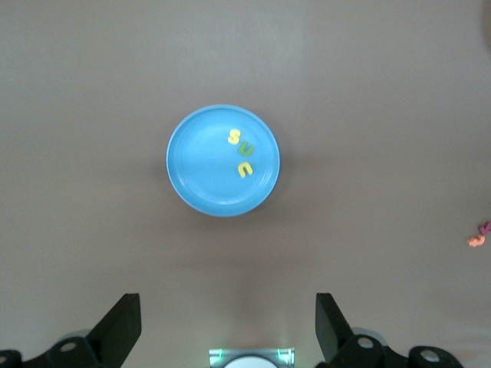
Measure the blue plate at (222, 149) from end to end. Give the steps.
True size ≈ 19.5 cm
Edges: (166, 160), (279, 160)
Size in the image = 279 - 166 = 113 px
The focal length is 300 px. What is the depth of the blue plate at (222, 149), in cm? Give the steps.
Depth = focal length · true size / size in the image = 300 · 19.5 / 113 = 51.8 cm
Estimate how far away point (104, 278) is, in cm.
60.1
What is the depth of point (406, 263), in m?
0.614
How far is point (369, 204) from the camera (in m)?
0.573
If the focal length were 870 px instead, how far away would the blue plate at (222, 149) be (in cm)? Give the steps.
Depth = focal length · true size / size in the image = 870 · 19.5 / 113 = 150.1 cm
